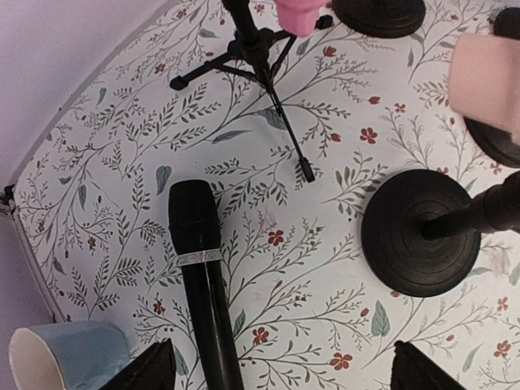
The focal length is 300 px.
Suppose a caption reads 'the light blue cup located at 62,362 appears on the right side of the pale pink microphone located at 507,83'. Is the caption in error?
a: yes
b: no
Answer:
a
Suppose you tipped the photo onto its side so its top edge faced right. Which of the light blue cup located at 62,362 or the black microphone located at 193,216 would sit nearer the right edge?
a: the light blue cup
b: the black microphone
Answer:
b
Of the gripper's left or right sides in the wrist camera view, which one lacks the tripod leg located at 180,81?
a: left
b: right
Answer:
b
If you pan a magnifier downward starting at the photo's top edge, which of the pale pink microphone located at 507,83 or the black microphone located at 193,216 does it pass over first?
a: the pale pink microphone
b: the black microphone
Answer:
a
From the camera's angle, does the black microphone located at 193,216 head right if it's pushed at the light blue cup located at 62,362?
a: yes
b: no
Answer:
b
Is the list [the pale pink microphone located at 507,83, the black microphone located at 193,216] already sorted by image x from smallest to largest, with x growing rightward?
a: no
b: yes
Answer:
a
